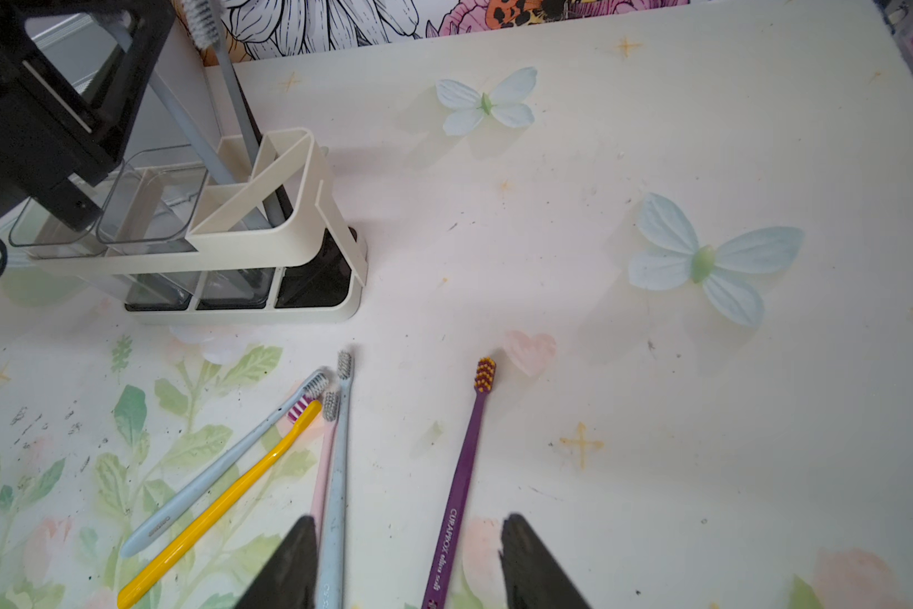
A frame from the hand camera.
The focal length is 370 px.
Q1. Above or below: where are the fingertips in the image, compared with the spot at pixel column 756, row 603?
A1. above

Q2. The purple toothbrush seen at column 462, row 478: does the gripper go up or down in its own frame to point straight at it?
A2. down

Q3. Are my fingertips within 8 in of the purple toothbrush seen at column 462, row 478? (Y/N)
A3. Y

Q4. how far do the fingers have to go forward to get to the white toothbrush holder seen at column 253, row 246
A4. 6.4 in

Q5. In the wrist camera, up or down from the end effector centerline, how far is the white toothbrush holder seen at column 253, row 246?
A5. up: 0.8 in

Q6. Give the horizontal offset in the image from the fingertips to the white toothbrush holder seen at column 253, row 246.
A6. left: 3.8 in

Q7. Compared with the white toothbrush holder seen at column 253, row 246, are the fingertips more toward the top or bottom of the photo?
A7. bottom

